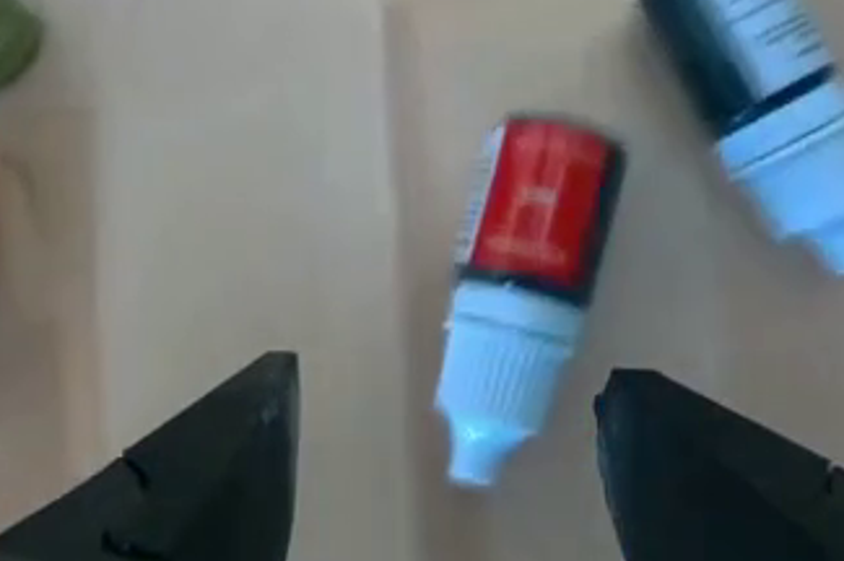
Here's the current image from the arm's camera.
Q: Along the tool's up/down axis, how far is the black bottle at pixel (757, 58) from the gripper's pointing line?
A) down: 40 millimetres B) up: 40 millimetres
A: B
Q: What is the Euclidean distance from the gripper fingertips to the red food coloring bottle at pixel (523, 240)?
A) 6 millimetres B) 11 millimetres C) 22 millimetres D) 43 millimetres
A: C
Q: How far does the black bottle at pixel (757, 58) sit to either side of the jaws?
A) right: 42 millimetres B) left: 42 millimetres
A: A
Q: how far ahead along the gripper direction is the black bottle at pixel (757, 58)
(Unit: mm)
A: 20 millimetres
